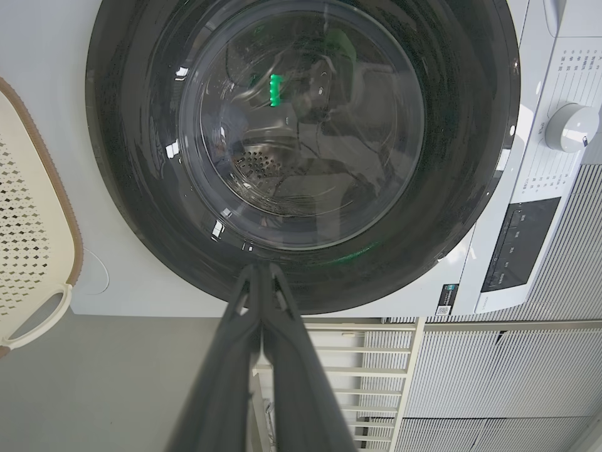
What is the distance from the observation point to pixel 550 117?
1.095 ft

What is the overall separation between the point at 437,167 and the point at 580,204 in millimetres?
1264

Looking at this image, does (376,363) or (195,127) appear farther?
(376,363)

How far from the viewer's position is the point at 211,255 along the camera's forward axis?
1.263 feet

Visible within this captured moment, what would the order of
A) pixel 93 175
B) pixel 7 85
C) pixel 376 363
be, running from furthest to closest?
pixel 376 363
pixel 93 175
pixel 7 85

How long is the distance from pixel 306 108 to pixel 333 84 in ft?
0.128

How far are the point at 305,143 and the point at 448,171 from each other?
161 mm

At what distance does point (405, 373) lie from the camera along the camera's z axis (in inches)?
58.53

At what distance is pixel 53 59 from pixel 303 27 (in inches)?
10.88

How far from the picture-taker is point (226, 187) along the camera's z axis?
39.1 centimetres

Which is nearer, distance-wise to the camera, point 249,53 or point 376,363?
point 249,53

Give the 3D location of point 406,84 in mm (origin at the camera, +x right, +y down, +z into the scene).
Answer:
(109, -148, 325)

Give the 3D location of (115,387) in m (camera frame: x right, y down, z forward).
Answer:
(-0.416, 0.365, 0.646)

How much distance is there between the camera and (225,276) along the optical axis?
39.5cm

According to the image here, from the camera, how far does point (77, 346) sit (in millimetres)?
528

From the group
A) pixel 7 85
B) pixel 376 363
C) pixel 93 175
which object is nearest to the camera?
pixel 7 85

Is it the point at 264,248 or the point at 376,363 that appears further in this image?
the point at 376,363

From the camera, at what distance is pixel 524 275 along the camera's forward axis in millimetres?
452

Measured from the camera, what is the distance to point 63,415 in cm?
48.8

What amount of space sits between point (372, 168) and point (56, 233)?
0.420 meters

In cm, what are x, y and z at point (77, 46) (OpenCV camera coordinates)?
(-23.7, -19.2, 29.0)

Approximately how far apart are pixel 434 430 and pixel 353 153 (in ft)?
7.294

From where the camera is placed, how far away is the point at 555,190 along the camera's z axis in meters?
0.381
